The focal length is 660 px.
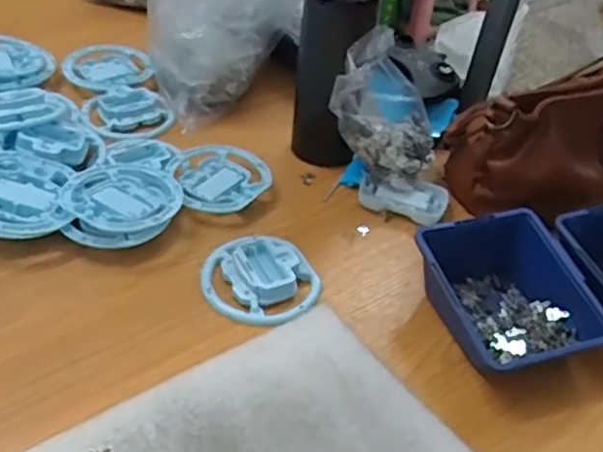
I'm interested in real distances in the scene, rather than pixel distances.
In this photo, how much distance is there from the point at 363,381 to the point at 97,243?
256mm

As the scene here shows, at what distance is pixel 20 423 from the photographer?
1.545 ft

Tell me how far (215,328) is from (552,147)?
0.361m

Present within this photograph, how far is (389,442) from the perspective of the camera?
47.1 cm

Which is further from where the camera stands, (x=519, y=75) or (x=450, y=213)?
(x=519, y=75)

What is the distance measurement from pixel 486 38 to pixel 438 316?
355mm

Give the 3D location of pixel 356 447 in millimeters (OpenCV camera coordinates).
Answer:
(39, 156, 467)

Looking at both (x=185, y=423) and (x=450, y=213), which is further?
(x=450, y=213)

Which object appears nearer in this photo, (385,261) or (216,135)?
(385,261)

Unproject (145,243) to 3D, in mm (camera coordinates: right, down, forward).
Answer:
(-141, 16, 601)

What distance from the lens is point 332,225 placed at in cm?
65.0

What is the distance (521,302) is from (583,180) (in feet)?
0.510

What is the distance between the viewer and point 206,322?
0.554 meters

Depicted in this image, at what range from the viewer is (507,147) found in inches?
24.25

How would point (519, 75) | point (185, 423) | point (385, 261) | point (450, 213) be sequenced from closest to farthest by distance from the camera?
point (185, 423), point (385, 261), point (450, 213), point (519, 75)

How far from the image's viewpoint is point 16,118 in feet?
2.134

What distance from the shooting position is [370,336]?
1.805ft

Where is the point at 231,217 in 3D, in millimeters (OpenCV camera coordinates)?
(-67, -8, 642)

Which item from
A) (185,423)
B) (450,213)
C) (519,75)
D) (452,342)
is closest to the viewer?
(185,423)

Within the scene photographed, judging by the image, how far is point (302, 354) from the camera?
522mm

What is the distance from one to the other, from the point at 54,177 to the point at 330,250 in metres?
0.265

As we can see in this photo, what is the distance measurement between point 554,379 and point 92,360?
0.371 m

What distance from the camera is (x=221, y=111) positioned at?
76.9 centimetres
